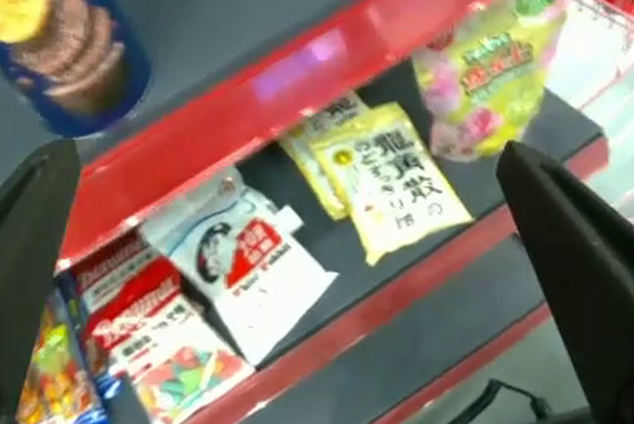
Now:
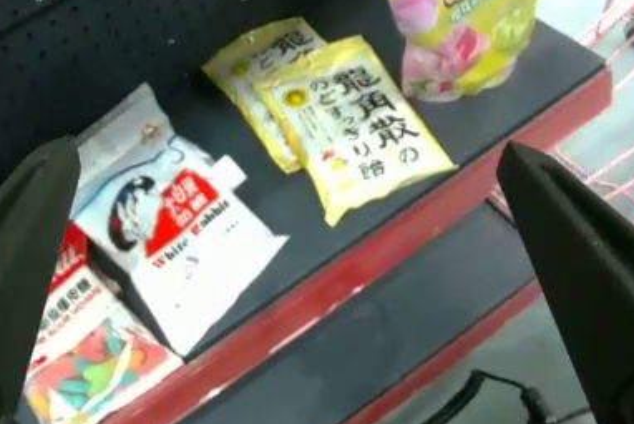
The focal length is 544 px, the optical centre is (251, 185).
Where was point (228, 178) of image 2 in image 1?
[288, 224]
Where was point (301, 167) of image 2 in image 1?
[346, 215]
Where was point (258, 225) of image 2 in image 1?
[313, 263]
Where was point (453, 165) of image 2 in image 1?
[471, 218]
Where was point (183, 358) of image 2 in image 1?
[255, 367]
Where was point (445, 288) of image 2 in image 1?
[467, 307]
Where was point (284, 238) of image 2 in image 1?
[334, 274]
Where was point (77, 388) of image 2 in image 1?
[175, 388]
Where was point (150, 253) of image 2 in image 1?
[229, 285]
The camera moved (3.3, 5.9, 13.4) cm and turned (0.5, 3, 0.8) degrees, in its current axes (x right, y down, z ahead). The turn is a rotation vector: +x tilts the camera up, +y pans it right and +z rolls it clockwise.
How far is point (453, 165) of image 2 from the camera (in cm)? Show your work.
Same point in image 1: (471, 218)
Lens distortion: small
Corrected for the turn = (471, 218) rotated by (-0.5, -3, -0.8) degrees = (439, 219)
Disparity in y = 219 - 165 = 54 px
Pixels from centre = 219 - 185 = 34 px
Depth = (focal length * move down - pixels from centre * move ahead) / disparity = (544 * 5.9 - 34 * 13.4) / 54 = (3209.6 - 455.6) / 54 = 2754 / 54 = 51.0 cm
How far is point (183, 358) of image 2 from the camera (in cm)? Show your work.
Same point in image 1: (255, 367)
Lens distortion: small
Corrected for the turn = (255, 367) rotated by (-0.5, -3, -0.8) degrees = (229, 373)
Disparity in x = 229 - 183 = 46 px
Pixels from centre = 229 - 251 = -22 px
Depth = (focal length * move right - pixels from centre * move ahead) / disparity = (544 * 3.3 - (-22) * 13.4) / 46 = (1795.2 - (-294.8)) / 46 = 2090 / 46 = 45.4 cm
